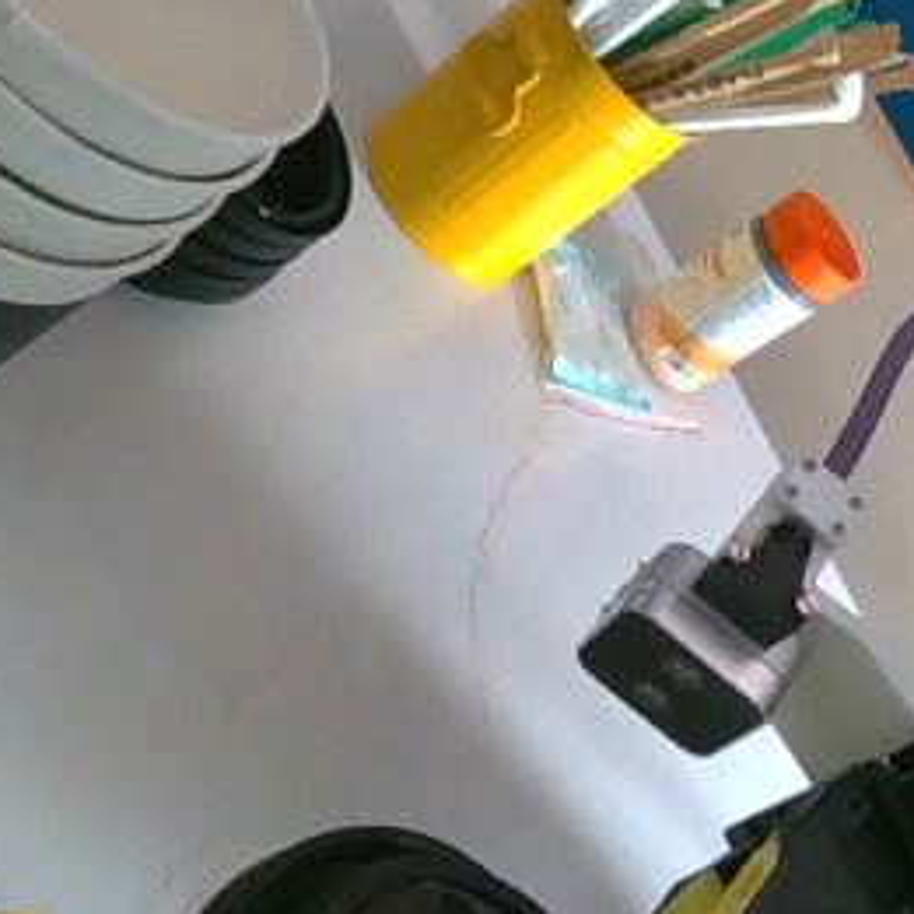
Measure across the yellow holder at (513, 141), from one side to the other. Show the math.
Actual size ≈ 8.4 cm
Edges: (445, 65), (577, 224)
Size in pixels = √((577 − 445)² + (224 − 65)²) = 207 px
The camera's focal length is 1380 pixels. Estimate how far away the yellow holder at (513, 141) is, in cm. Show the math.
Distance from the camera = focal length × actual size / size in pixels = 1380 × 8.4 / 207 = 56.0 cm
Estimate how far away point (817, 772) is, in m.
0.316
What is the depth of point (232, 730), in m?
0.396
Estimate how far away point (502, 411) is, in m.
0.574
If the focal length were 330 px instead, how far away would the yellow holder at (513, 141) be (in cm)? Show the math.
Distance from the camera = focal length × actual size / size in pixels = 330 × 8.4 / 207 = 13.4 cm
